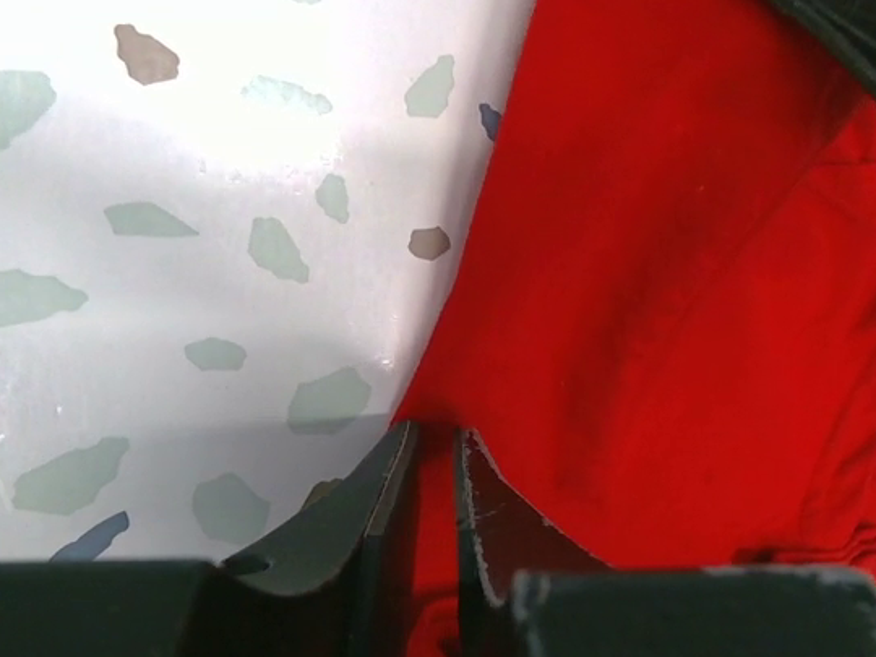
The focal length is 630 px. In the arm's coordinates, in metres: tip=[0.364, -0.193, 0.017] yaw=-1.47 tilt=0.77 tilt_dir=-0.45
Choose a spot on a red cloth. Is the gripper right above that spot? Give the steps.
Red cloth: at (706, 331)
Where the gripper would land: (429, 432)
Error right in the image ≈ 0.088 m
Error up in the image ≈ 0.017 m
Image right, in the arm's axes = (cos(yaw), sin(yaw)) = (cos(-1.47), sin(-1.47)) = (0.101, -0.995)
Image up, in the arm's axes = (-sin(yaw), cos(yaw)) = (0.995, 0.101)
Move = error right * image right + error up * image up = 0.088 * (0.101, -0.995) + 0.017 * (0.995, 0.101) = (0.026, -0.086) m
Target = tip + move = (0.364, -0.193) + (0.026, -0.086) = (0.390, -0.279) m
Distance to move = sqrt(0.026^2 + (-0.086)^2) = 0.090 m
Lined up (within 0.02 m)? 0.090 >= 0.02, so no
